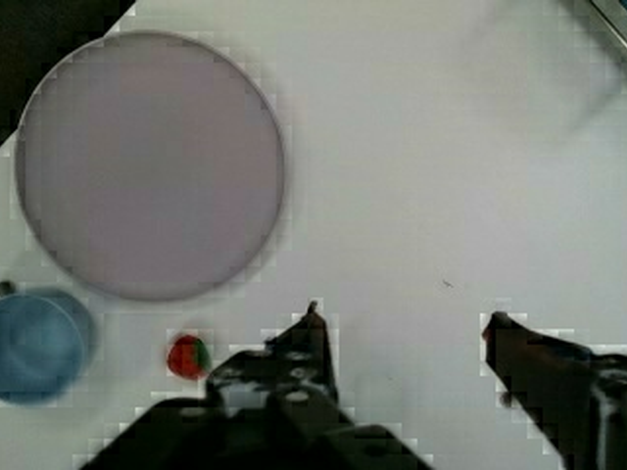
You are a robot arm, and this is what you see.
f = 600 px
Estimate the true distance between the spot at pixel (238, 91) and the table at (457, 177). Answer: 22.2 cm
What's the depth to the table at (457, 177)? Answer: 57.6 cm
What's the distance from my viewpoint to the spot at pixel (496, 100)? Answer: 58.2 cm
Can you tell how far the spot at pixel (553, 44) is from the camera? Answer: 58.9 cm
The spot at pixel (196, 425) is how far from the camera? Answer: 9.8 cm
